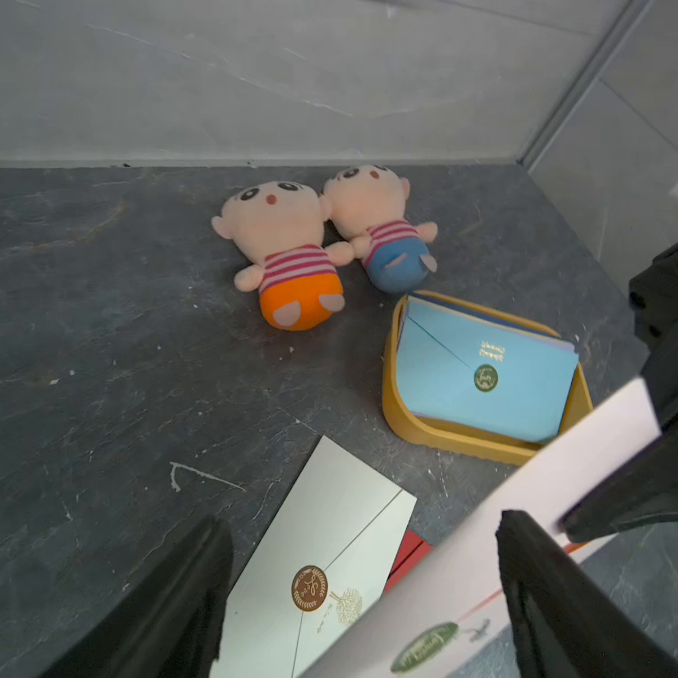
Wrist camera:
For alignment with the light blue envelope, would you move the gripper left or right?
=> To grasp the light blue envelope, the jaws have to slide right.
How far must the end effector move forward until its tips are level with the brown round seal?
=> In the gripper's forward direction, the gap from the tips to the brown round seal measures 132 mm.
Please state the horizontal and vertical adjustment that aligns the gripper's axis with the brown round seal.
=> Pointing the fingers straight at the brown round seal calls for a shift of 45 mm to the left and 237 mm down.
